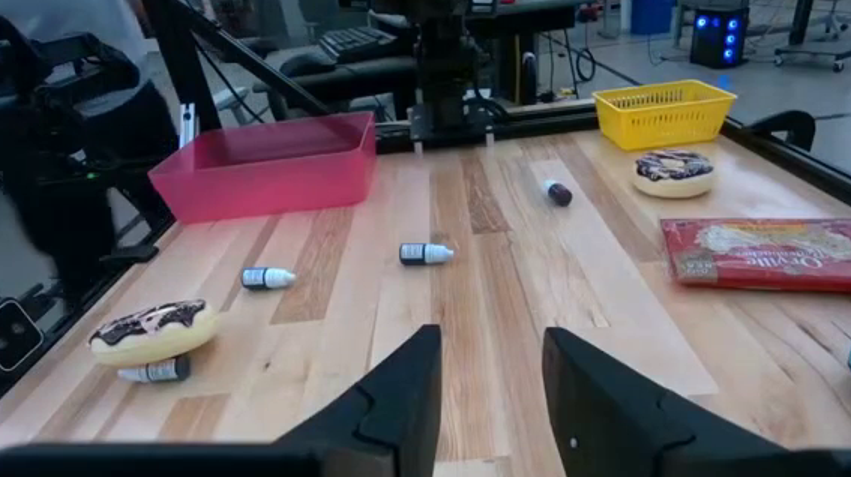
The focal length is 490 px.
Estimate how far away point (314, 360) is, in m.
0.36
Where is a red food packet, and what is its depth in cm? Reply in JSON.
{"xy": [755, 254], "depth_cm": 38.5}
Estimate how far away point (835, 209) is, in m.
0.46
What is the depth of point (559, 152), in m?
0.68
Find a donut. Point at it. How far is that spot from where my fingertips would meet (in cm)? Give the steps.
Where the fingertips would meet: pixel (496, 347), depth ≈ 10.9 cm
Donut: pixel (158, 333), depth ≈ 32.8 cm
Forward = object depth - fingertip depth = 32.8 - 10.9 = 21.9 cm
Right of the fingertips ≈ -20.6 cm
Down from the fingertips ≈ 2.9 cm
Straight-line distance = √(forward² + right² + down²) = √(21.9² + (-20.6)² + 2.9²) = 30.2 cm
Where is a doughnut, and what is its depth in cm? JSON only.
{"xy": [676, 171], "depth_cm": 50.9}
